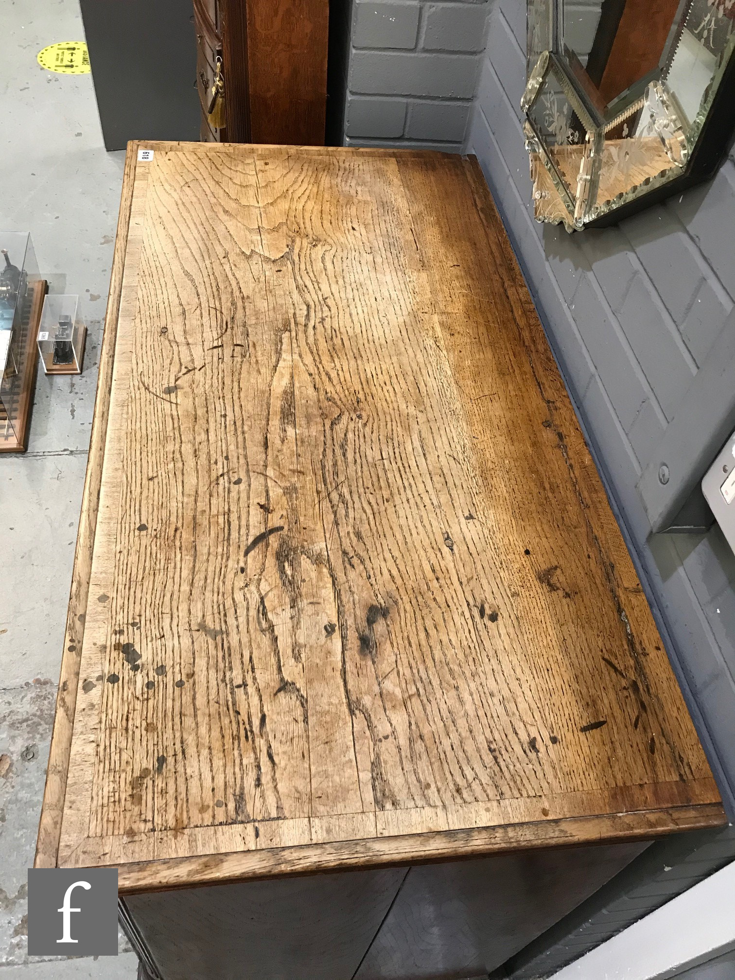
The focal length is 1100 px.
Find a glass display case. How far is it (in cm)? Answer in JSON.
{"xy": [62, 335], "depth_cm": 225.4}
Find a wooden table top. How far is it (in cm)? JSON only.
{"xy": [342, 543], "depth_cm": 126.2}
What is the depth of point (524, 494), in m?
1.331
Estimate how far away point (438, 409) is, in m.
1.397
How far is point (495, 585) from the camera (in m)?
1.252
